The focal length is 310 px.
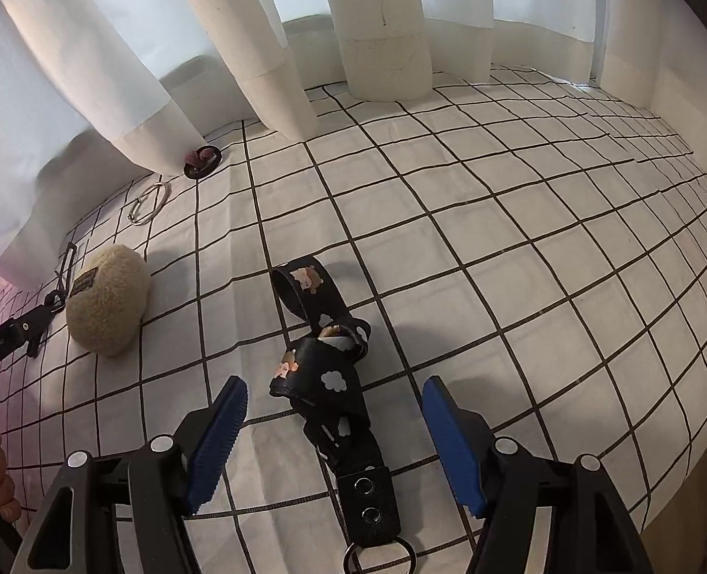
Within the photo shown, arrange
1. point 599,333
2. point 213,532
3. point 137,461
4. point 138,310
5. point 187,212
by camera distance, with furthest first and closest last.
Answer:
point 187,212 → point 138,310 → point 599,333 → point 213,532 → point 137,461

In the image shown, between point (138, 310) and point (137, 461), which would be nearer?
point (137, 461)

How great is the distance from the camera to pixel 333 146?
0.221 m

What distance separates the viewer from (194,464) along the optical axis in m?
0.063

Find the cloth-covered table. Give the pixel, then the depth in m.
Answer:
(510,248), 0.153 m

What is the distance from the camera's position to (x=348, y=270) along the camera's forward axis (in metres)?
0.160

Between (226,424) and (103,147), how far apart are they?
0.327m

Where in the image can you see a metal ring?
(379, 567)

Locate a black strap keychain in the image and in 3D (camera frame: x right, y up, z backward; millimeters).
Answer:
(330, 384), at (-8, -33, -103)

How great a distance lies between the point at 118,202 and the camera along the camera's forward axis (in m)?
0.251

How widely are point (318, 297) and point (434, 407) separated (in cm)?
6.5

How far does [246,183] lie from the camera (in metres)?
0.211

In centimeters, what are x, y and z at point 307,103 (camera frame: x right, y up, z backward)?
(-3.3, 14.5, -21.2)

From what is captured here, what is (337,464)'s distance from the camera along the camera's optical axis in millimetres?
103

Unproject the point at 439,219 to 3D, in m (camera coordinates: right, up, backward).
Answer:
(0.049, 0.039, -0.170)

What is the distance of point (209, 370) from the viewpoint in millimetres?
140

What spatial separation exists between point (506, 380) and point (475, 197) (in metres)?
0.110

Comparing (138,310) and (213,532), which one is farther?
(138,310)

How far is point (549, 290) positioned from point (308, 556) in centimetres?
16.8

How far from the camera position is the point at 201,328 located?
0.505ft
